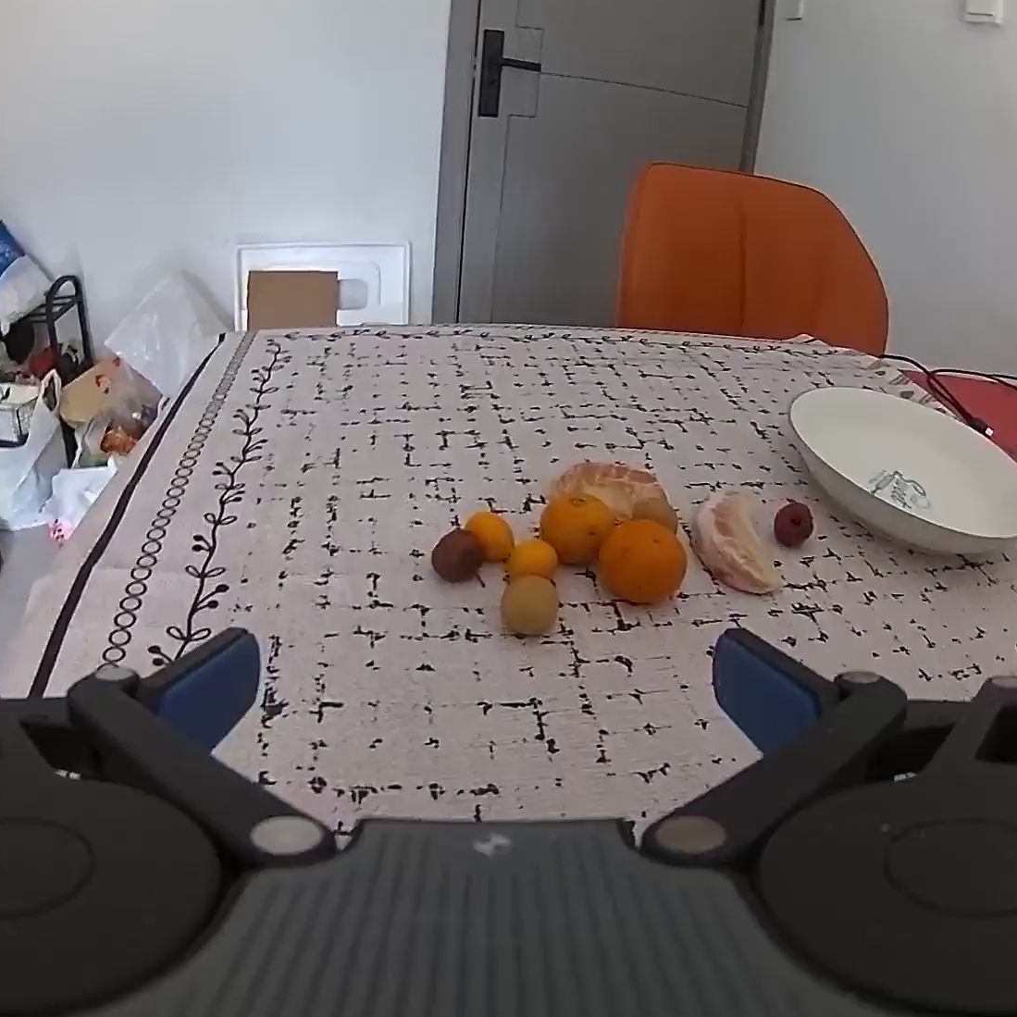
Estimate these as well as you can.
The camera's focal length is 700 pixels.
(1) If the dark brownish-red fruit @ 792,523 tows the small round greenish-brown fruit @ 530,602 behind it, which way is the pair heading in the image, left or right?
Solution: Right.
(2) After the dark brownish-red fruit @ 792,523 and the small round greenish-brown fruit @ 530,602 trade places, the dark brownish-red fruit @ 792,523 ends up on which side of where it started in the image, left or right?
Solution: Left.
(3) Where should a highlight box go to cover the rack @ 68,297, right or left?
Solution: Left.
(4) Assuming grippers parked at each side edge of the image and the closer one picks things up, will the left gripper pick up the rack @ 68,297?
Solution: Yes.
